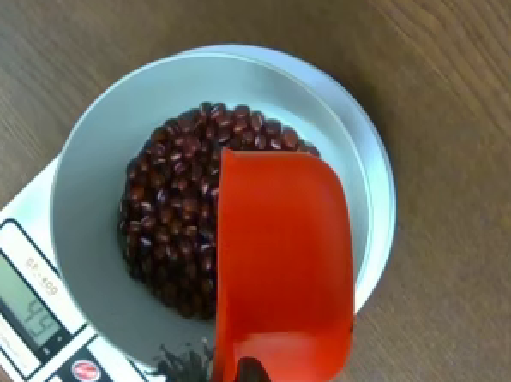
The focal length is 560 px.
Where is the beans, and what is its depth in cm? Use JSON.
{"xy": [186, 208], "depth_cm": 24.2}
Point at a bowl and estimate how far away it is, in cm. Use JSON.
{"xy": [88, 182], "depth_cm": 22.9}
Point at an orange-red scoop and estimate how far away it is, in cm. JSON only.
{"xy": [280, 268], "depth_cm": 10.5}
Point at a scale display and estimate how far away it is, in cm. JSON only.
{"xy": [23, 304], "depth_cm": 28.5}
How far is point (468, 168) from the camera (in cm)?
27.1
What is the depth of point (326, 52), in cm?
28.3
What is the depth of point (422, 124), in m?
0.275
